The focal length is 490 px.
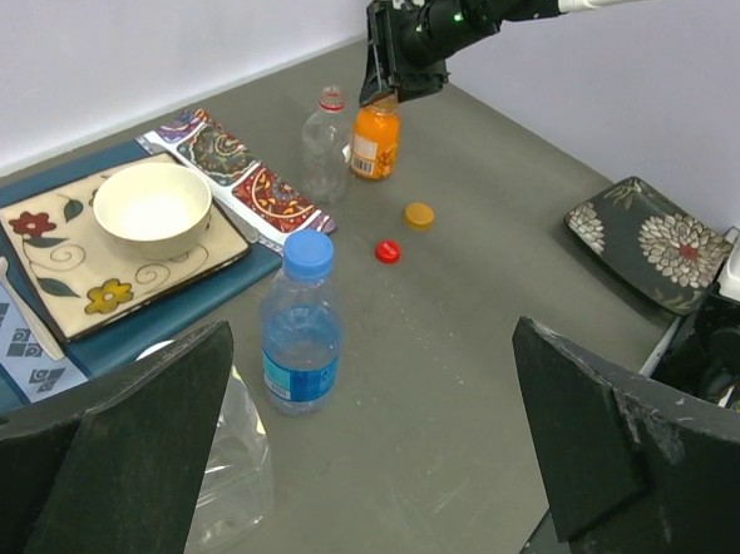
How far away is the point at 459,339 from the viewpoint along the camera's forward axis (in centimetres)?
54.9

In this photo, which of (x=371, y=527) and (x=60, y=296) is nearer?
(x=371, y=527)

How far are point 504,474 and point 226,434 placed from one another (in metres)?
0.299

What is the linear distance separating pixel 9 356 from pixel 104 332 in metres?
0.085

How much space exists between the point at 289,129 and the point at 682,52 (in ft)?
1.823

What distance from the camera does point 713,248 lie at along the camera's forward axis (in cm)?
67.6

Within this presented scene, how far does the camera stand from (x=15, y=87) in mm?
580

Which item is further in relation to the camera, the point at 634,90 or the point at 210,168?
the point at 634,90

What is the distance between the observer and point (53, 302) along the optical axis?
48.1 centimetres

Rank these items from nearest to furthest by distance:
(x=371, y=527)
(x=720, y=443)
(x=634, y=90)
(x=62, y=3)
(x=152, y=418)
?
(x=720, y=443)
(x=152, y=418)
(x=371, y=527)
(x=62, y=3)
(x=634, y=90)

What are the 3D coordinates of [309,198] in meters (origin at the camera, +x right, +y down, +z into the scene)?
(-0.081, -0.104, 0.648)

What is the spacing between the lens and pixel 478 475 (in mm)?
460

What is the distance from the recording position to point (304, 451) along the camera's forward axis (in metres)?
0.451

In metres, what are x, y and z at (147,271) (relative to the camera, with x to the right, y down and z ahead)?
(-0.241, -0.006, 0.527)

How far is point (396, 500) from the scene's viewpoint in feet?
1.433

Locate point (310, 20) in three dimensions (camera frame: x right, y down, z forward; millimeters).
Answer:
(-106, -454, 853)

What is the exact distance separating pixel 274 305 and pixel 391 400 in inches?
7.95

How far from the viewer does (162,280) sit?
0.521m

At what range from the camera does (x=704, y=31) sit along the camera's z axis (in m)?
0.624

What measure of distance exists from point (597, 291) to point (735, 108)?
1.040 feet

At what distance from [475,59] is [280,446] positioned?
2.391 feet

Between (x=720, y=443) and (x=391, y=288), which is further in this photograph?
(x=391, y=288)

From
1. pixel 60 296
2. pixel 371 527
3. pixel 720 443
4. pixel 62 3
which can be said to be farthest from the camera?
pixel 62 3
